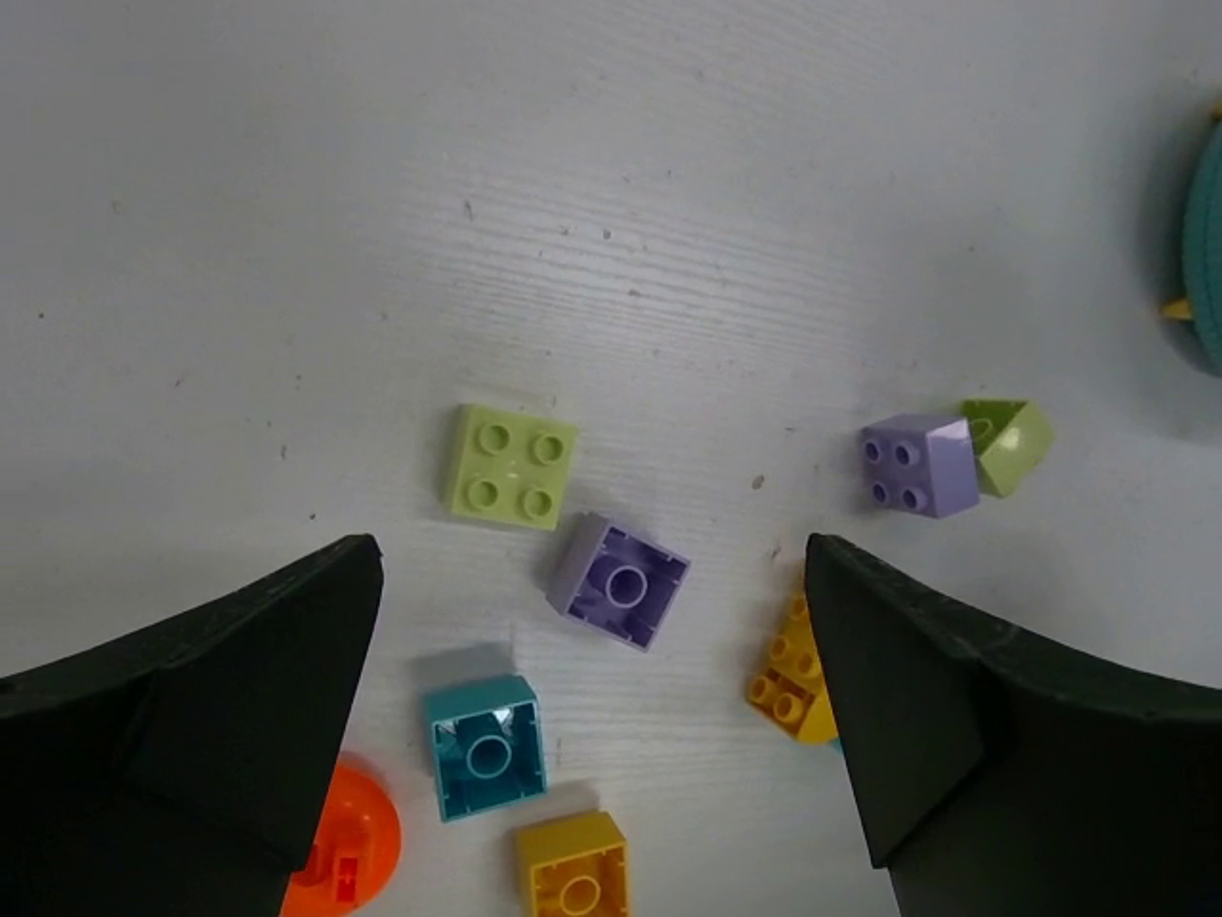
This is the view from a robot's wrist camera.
Operator: Tell me how wide the pale green brick seen at (512, 465) is. [mm]
Robot: 34
Operator: What's the camera depth reading for the purple brick seen at (617, 581)? [mm]
Robot: 236
Operator: Say how far the purple brick seen at (617, 581) is from the teal brick seen at (484, 746). [mm]
Robot: 63
